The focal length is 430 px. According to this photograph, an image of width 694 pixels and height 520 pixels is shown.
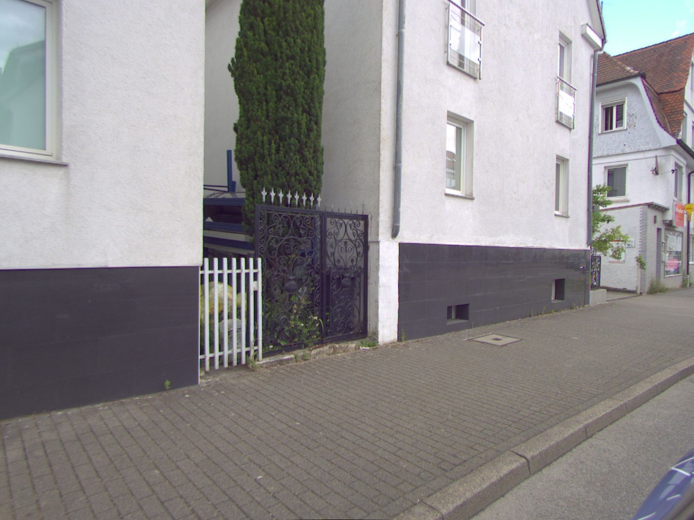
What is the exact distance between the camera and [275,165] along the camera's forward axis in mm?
5630

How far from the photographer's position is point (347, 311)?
20.3 feet

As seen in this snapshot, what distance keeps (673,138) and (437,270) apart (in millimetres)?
16868

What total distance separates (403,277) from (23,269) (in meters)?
4.73

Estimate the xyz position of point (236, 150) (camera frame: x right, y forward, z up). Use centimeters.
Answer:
(-145, 562, 139)

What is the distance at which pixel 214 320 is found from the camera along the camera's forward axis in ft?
17.2

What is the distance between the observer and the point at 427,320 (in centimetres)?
704

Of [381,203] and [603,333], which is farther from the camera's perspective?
[603,333]

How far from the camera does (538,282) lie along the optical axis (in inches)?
388

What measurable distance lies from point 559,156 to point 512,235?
340 centimetres

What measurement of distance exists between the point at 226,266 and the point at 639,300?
46.0ft

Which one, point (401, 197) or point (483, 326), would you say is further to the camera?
point (483, 326)

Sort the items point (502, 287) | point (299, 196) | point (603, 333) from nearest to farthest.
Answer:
1. point (299, 196)
2. point (603, 333)
3. point (502, 287)

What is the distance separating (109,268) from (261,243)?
2230mm

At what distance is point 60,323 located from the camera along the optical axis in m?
3.48

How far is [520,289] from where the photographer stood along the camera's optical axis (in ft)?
30.3

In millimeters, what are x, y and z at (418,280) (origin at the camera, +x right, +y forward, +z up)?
(1138, 6856, -311)

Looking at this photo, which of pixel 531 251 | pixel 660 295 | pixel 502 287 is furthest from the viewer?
pixel 660 295

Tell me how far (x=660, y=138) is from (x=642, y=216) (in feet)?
13.6

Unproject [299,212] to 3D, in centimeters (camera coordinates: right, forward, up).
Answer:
(-62, 555, 59)

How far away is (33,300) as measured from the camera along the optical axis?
3.35m

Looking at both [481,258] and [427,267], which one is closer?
[427,267]

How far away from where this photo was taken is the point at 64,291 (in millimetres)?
3501
